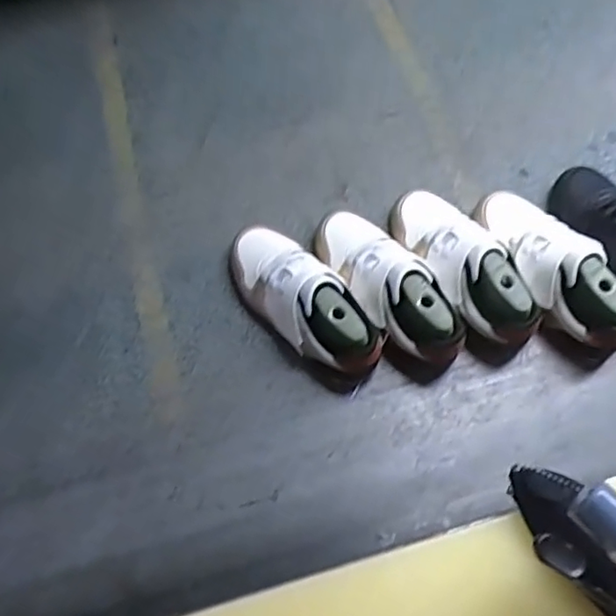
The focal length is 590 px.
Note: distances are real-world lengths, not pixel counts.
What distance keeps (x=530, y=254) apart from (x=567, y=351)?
0.332ft

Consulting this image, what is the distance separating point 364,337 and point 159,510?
0.744 feet

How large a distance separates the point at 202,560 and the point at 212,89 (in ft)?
1.64

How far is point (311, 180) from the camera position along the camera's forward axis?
637mm

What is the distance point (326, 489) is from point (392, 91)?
1.444 ft

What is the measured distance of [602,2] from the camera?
28.22 inches

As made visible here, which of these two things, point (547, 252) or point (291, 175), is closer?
point (547, 252)

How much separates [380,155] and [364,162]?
0.02 meters

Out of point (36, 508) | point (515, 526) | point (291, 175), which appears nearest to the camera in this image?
point (515, 526)

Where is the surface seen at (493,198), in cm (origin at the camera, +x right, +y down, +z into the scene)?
(18.5, -10.9, 58.6)

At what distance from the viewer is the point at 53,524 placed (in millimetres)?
489

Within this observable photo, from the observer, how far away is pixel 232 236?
60.7cm

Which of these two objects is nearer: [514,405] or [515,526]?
[515,526]

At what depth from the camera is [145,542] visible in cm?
48.5

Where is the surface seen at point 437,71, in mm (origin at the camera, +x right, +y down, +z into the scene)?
(150, -273, 679)

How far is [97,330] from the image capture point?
57.8cm

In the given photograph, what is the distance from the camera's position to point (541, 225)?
55.7 centimetres

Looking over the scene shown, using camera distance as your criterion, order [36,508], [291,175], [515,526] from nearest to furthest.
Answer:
[515,526], [36,508], [291,175]

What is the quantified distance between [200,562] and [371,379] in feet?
0.70

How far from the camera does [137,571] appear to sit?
1.554 ft

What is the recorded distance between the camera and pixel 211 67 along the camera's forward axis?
0.69 m

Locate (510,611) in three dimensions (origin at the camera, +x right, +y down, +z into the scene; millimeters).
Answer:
(143, 215, 416)
